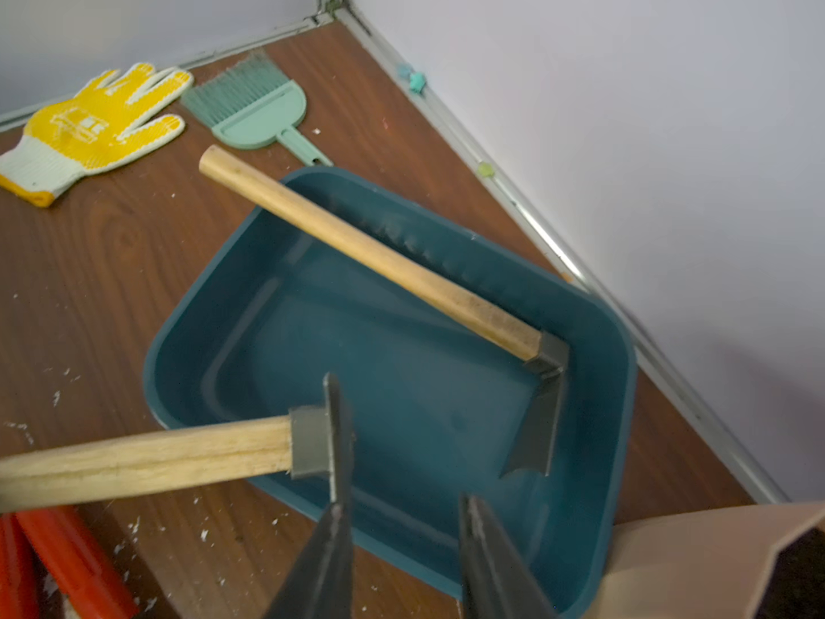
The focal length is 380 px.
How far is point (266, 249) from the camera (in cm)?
36.7
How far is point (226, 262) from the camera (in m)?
0.32
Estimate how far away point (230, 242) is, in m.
0.32
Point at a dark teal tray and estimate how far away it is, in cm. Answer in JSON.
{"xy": [286, 314], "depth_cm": 38.4}
